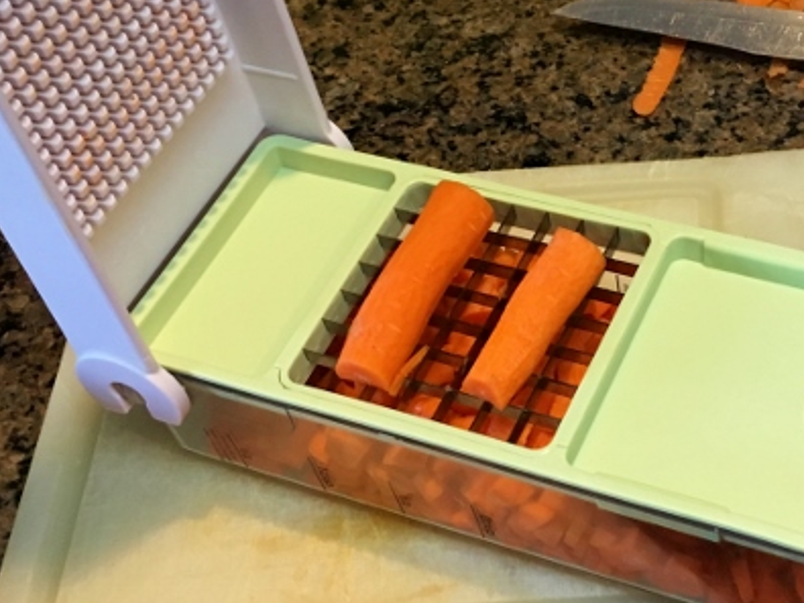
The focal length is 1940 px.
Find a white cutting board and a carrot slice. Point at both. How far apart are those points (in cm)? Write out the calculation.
White cutting board: at (351, 569), depth ≈ 57.8 cm
Carrot slice: at (414, 286), depth ≈ 55.3 cm
Difference across the image ≈ 8.6 cm
Depth difference = 57.8 − 55.3 = 2.5 cm
Distance = √(difference across the image² + depth difference²) = √(8.6² + 2.5²) = 9.0 cm
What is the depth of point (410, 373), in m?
0.557
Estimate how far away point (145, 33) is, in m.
0.560
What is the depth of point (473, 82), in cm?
71.1
